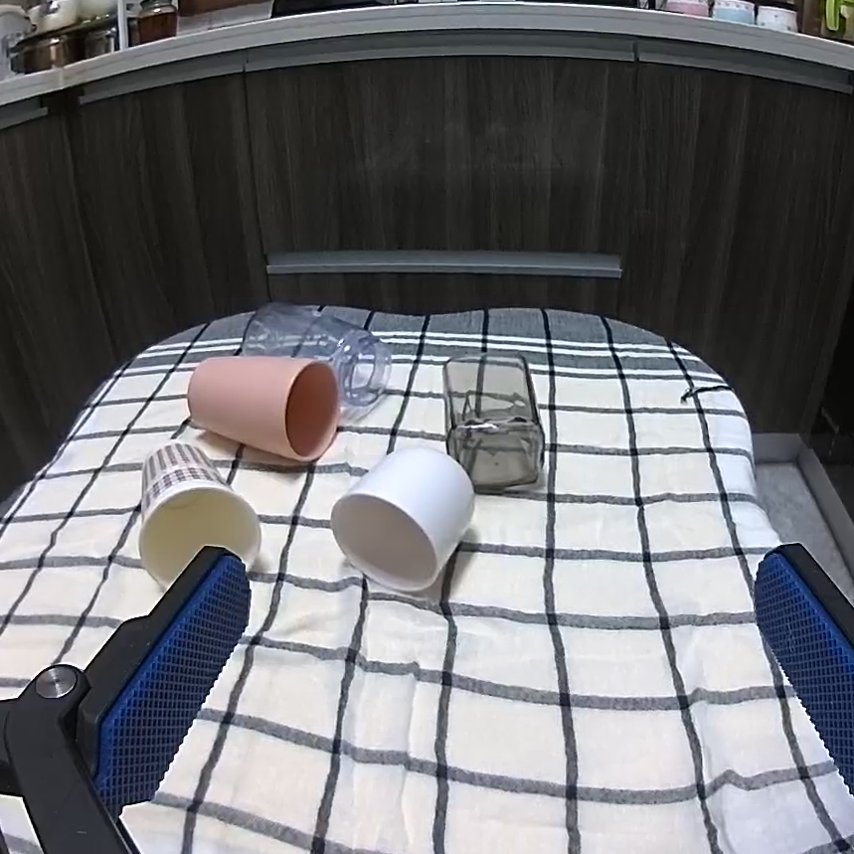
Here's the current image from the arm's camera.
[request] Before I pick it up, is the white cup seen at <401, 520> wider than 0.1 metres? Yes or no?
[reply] no
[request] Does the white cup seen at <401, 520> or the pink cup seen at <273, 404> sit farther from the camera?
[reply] the pink cup
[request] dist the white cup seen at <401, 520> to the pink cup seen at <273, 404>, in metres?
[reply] 0.156 metres
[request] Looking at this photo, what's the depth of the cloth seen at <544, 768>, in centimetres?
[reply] 24.1 centimetres
